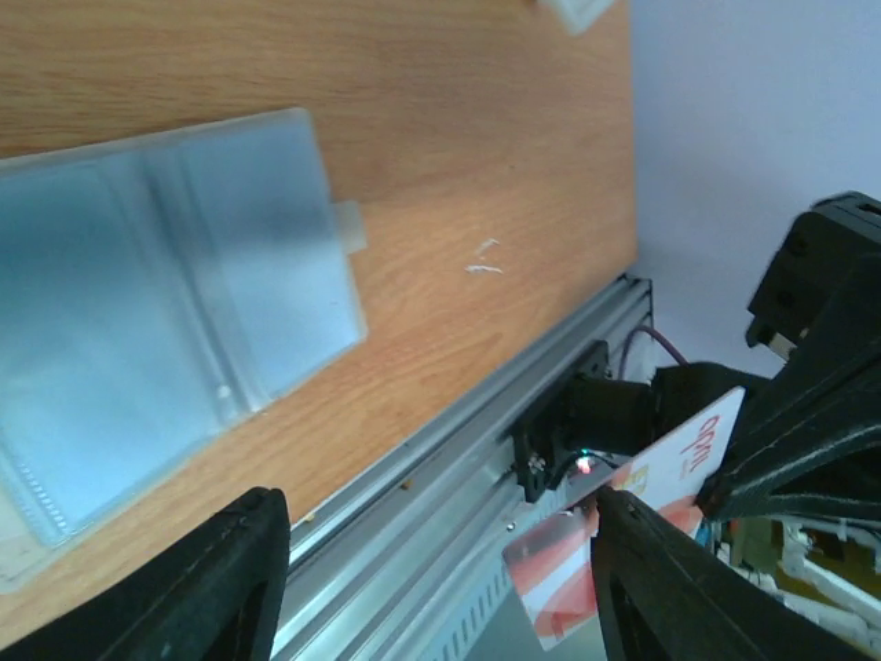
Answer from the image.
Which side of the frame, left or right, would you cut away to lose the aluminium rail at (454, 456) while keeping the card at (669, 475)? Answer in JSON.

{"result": "left"}

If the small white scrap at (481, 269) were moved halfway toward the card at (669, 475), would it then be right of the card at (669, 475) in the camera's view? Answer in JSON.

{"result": "no"}

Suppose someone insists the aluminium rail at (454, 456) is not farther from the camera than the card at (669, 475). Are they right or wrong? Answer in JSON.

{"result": "wrong"}

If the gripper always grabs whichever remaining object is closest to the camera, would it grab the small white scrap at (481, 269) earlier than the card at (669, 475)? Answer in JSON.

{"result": "no"}

